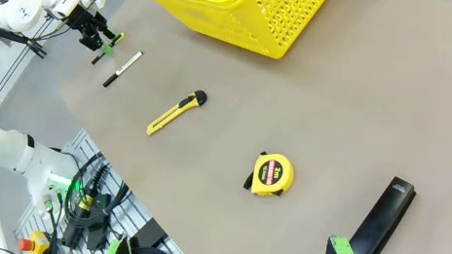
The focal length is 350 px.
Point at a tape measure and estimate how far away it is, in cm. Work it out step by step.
Location: (270, 178)
Edge pixels: (262, 195), (282, 155)
Size in pixels = sqrt((282 - 262)^2 + (195 - 155)^2) = 45 px
Physical size: about 6.4 cm
Depth = focal length * physical size / size in pixels = 350 * 6.4 / 45 = 49.8 cm
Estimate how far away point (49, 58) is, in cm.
373.7
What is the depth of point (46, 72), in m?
3.599
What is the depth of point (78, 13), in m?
0.835
